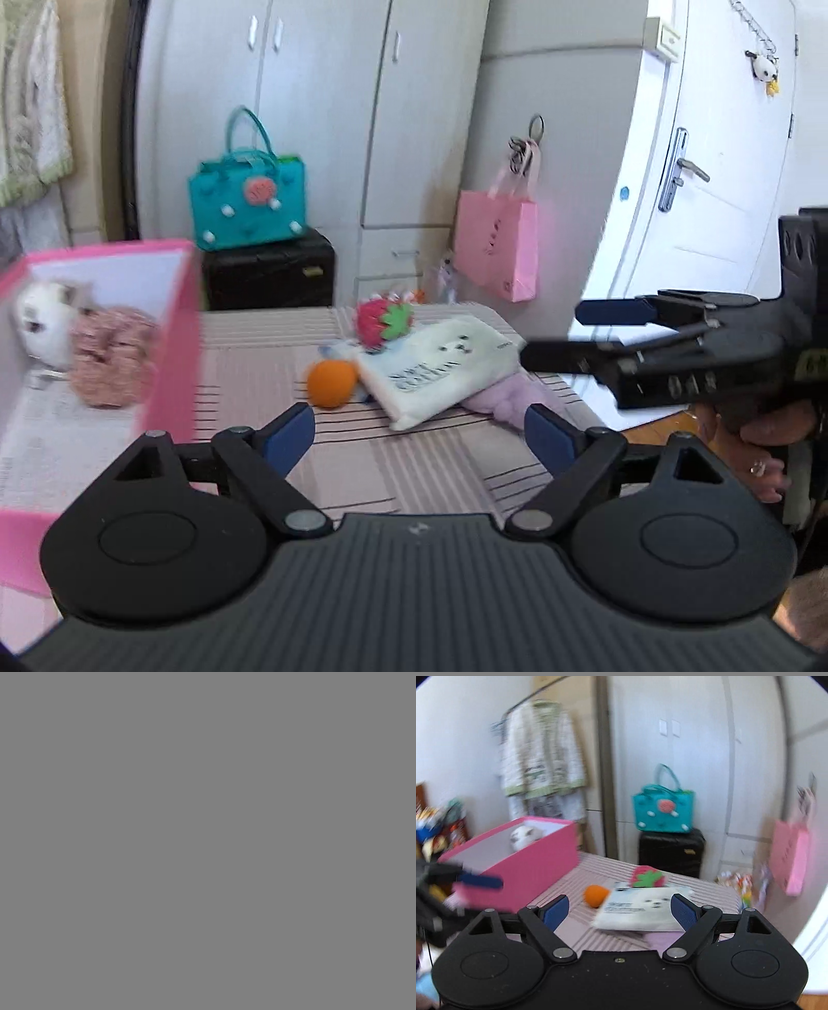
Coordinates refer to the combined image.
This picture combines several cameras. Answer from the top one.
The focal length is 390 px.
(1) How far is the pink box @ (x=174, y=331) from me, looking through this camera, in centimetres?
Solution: 22 centimetres.
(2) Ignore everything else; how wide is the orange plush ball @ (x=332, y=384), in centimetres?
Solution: 4 centimetres.
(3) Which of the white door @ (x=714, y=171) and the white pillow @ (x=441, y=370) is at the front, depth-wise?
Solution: The white pillow.
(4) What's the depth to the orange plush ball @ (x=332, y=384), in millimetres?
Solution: 303 millimetres.
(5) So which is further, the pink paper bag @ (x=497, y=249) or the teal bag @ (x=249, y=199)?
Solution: The pink paper bag.
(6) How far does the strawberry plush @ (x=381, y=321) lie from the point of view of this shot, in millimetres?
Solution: 371 millimetres.
